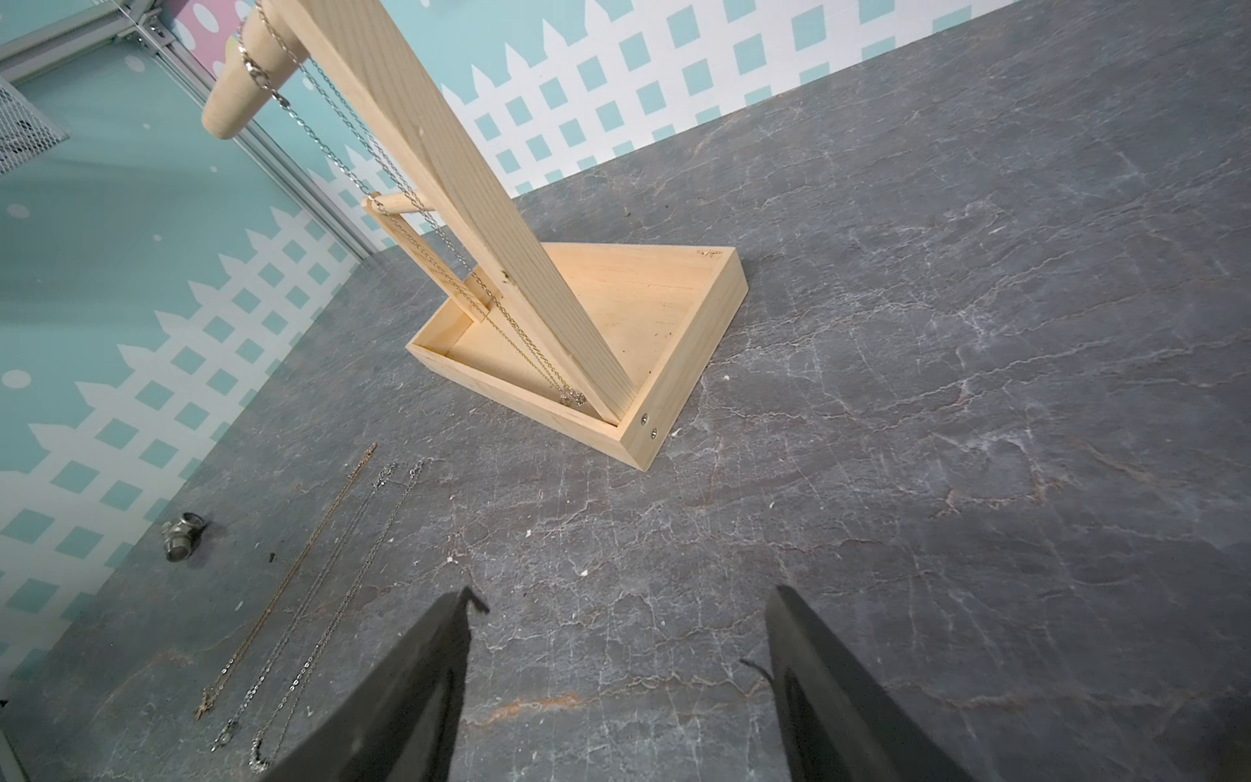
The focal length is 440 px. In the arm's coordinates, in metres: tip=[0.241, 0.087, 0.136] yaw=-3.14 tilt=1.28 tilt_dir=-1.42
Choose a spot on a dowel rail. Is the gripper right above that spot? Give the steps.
Dowel rail: at (237, 87)
Spot straight below the gripper: (757, 729)
Error right in the picture ~ -0.136 m
Error up in the picture ~ 0.193 m
Picture right, in the arm's axes = (cos(yaw), sin(yaw)) = (cos(-3.14), sin(-3.14)) = (-1.000, -0.002)
Picture up, in the arm's axes = (-sin(yaw), cos(yaw)) = (0.002, -1.000)
Move = error right * picture right + error up * picture up = -0.136 * (-1.000, -0.002) + 0.193 * (0.002, -1.000) = (0.136, -0.193) m
Target = tip + move = (0.241, 0.087) + (0.136, -0.193) = (0.377, -0.106) m
Length of the move = sqrt(0.136**2 + (-0.193)**2) = 0.236 m
Lined up (within 0.02 m)? 0.236 >= 0.02, so no
